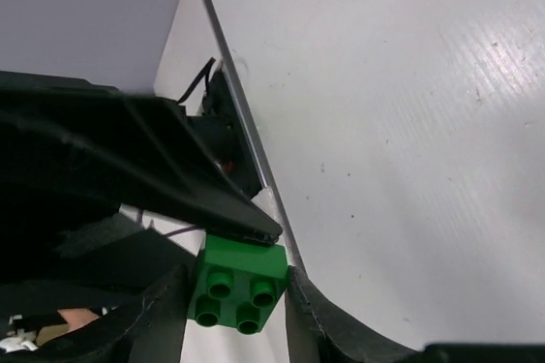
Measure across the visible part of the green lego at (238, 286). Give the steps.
Real span ≈ 3.3 cm
Edge pixels: (232, 327), (246, 244)
Apparent span = √((246 - 232)² + (327 - 244)²) = 84 px
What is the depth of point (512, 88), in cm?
22.8
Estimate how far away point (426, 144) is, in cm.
28.2
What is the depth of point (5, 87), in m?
0.10
